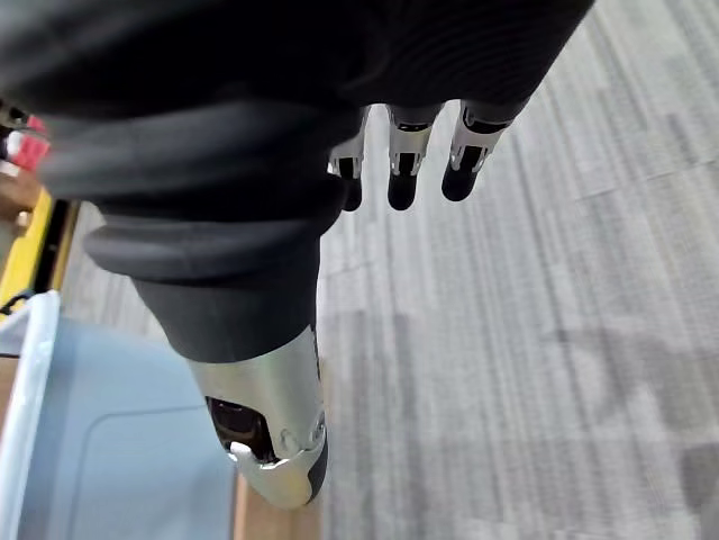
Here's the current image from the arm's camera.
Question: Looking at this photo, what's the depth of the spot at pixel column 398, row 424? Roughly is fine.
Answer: 24in

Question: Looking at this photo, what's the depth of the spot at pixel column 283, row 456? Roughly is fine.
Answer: 3in

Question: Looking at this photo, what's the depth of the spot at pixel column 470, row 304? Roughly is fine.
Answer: 24in

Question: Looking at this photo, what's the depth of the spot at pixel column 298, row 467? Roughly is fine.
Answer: 3in

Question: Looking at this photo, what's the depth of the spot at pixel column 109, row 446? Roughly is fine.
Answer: 16in

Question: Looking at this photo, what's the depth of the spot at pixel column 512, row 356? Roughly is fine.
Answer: 21in

